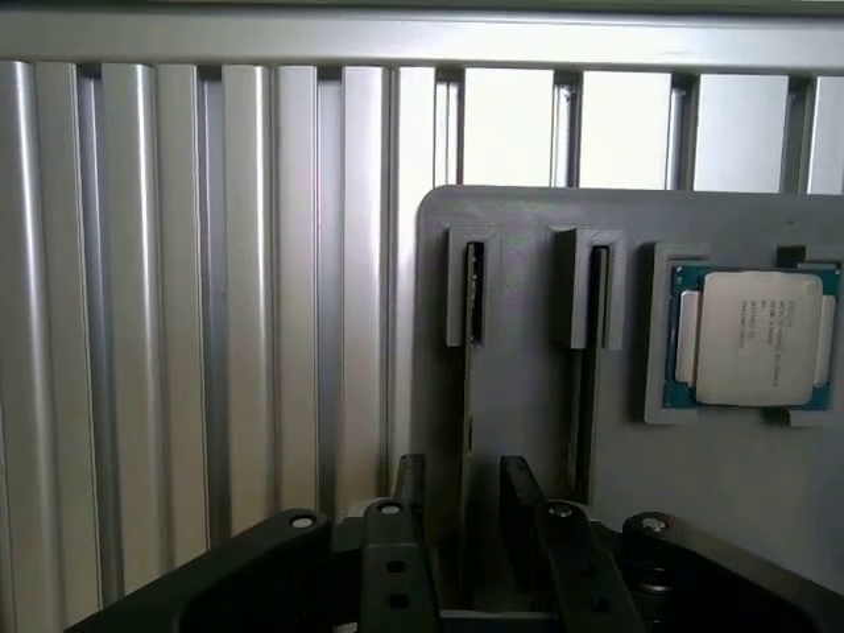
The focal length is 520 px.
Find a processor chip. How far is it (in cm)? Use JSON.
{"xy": [752, 330], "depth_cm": 15.9}
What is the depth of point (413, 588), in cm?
7.9
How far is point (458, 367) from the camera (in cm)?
17.7
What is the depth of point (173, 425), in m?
0.18
